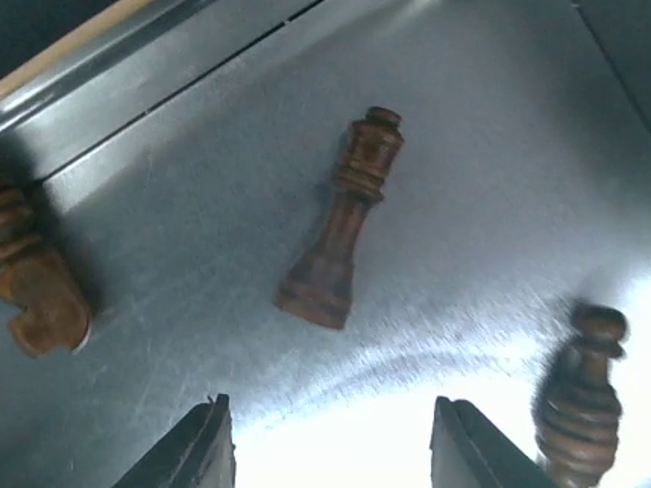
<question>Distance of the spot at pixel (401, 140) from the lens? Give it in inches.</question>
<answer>About 5.1 in</answer>
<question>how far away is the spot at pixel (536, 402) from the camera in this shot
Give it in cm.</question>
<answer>About 14.2 cm</answer>
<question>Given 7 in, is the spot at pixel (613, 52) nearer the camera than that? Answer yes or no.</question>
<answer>Yes</answer>
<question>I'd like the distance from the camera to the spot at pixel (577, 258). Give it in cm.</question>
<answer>About 13.9 cm</answer>
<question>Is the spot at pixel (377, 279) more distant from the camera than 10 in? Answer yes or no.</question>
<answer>No</answer>
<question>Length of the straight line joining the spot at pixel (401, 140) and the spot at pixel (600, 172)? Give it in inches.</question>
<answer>About 1.9 in</answer>
